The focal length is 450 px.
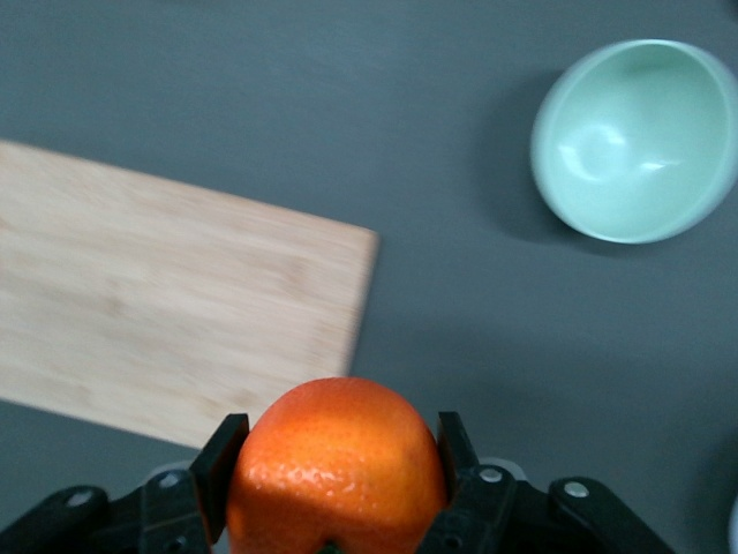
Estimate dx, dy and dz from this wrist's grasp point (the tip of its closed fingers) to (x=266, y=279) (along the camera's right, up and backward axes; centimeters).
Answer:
(-8.0, 6.4, -21.6)

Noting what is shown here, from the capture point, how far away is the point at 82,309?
39.8 centimetres

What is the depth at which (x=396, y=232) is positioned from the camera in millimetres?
379

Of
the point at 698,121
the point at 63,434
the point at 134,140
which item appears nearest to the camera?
the point at 698,121

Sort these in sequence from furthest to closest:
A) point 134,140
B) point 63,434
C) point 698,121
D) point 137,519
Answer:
point 63,434, point 134,140, point 698,121, point 137,519

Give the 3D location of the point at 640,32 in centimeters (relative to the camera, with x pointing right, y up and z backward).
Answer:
(20.5, 19.0, -33.9)

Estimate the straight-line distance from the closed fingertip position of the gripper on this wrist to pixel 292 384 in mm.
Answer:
246

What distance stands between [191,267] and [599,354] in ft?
1.192

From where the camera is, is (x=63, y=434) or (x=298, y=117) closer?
(x=298, y=117)

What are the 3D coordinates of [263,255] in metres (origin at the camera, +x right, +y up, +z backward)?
(-0.092, 0.022, -0.376)

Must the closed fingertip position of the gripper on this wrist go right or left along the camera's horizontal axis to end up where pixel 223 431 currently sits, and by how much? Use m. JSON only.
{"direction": "left", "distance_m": 0.037}

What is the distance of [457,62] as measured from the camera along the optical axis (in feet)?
1.146

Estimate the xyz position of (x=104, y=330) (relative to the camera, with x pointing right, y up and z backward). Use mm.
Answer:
(-243, -44, -401)

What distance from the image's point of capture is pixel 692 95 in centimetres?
31.6

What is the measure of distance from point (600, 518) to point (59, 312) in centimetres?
45.2

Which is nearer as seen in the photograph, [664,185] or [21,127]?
[664,185]

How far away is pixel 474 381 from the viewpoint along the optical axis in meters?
0.404

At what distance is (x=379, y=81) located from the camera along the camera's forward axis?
35.5cm

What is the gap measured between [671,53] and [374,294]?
0.907 feet

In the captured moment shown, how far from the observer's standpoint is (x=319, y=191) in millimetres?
376

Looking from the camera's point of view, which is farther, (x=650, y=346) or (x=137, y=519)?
(x=650, y=346)

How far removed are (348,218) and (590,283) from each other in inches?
8.41

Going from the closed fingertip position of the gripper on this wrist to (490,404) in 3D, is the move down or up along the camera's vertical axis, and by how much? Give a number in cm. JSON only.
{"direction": "down", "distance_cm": 5.0}

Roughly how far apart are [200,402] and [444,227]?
0.272 m

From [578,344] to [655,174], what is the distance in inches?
5.94

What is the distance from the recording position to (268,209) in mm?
369

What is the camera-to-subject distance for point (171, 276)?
386 mm
